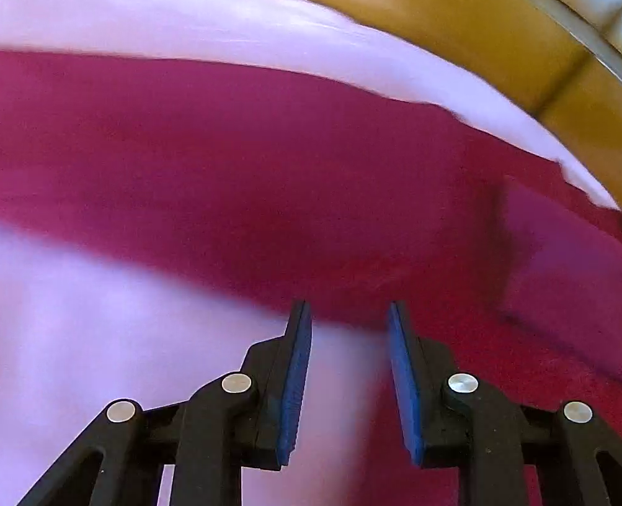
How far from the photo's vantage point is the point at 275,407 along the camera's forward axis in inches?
2.93

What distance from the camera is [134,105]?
157 millimetres

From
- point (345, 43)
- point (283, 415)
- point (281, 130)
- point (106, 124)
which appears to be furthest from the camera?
point (345, 43)

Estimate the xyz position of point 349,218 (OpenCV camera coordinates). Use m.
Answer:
(0.017, -0.015, 0.164)

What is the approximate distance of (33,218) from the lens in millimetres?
116

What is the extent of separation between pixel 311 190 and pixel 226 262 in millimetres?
51

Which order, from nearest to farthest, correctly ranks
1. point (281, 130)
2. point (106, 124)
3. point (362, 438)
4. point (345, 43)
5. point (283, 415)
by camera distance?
point (283, 415) < point (362, 438) < point (106, 124) < point (281, 130) < point (345, 43)

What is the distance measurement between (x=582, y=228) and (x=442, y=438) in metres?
0.21

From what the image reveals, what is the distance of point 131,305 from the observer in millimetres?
117

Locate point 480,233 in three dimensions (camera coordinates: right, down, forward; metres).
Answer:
(0.091, -0.010, 0.191)

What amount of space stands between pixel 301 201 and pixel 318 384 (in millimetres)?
75

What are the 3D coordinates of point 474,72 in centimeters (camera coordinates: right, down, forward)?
(17.5, -19.5, 35.4)

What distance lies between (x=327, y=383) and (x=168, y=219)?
8.3 centimetres

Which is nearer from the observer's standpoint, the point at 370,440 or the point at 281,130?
the point at 370,440

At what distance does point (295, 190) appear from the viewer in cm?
16.1

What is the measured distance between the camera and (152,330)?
0.379 feet

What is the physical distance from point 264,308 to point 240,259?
0.02 meters

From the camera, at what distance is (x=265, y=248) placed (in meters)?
0.15

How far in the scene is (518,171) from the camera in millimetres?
236

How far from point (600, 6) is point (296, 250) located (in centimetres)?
39.7

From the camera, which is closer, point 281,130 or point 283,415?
point 283,415

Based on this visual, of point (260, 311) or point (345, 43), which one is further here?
point (345, 43)

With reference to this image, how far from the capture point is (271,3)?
0.824ft
